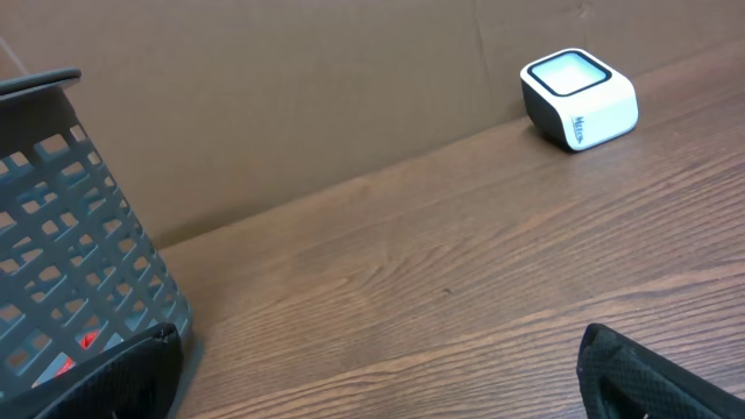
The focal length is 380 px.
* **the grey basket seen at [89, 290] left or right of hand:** left
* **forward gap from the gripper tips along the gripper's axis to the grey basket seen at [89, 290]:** 14.4 cm
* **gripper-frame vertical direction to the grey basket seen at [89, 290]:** down
